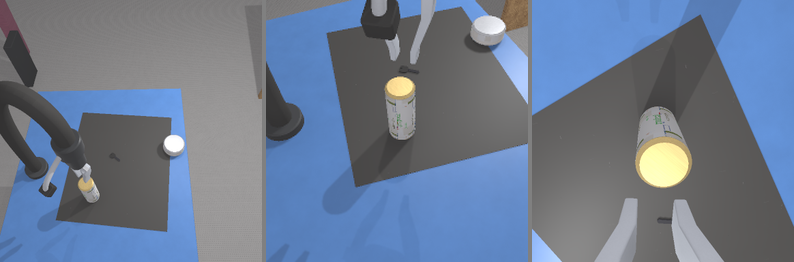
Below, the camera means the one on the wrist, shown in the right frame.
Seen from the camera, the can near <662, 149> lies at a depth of 20.4 centimeters.
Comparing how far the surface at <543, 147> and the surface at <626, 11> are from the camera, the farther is the surface at <543, 147>.
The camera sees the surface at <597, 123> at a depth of 32.9 centimeters.
